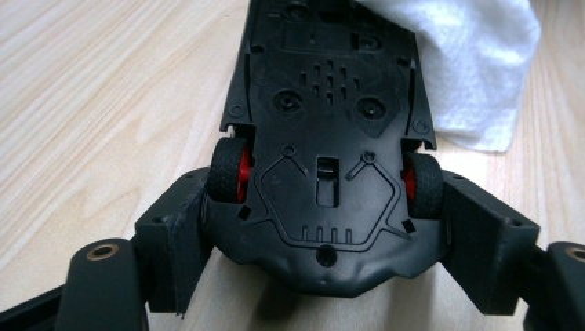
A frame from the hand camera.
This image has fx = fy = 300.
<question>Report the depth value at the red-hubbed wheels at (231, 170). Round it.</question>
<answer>8 centimetres.</answer>
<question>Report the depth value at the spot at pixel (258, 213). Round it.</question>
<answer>7 centimetres.</answer>
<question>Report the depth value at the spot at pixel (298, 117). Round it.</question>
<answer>8 centimetres.</answer>
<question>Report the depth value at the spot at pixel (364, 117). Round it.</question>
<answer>8 centimetres.</answer>
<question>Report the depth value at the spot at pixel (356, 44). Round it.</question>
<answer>10 centimetres.</answer>
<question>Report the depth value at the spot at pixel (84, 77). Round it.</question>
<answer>16 centimetres.</answer>
